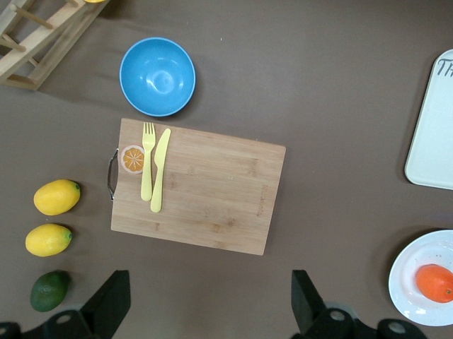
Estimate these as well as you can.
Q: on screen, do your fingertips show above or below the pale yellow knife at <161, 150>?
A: below
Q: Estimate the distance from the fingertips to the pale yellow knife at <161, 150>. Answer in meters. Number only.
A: 0.413
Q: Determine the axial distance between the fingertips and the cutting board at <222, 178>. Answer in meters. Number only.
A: 0.396
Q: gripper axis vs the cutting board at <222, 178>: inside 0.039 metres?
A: yes
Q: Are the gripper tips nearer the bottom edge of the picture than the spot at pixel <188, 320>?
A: no
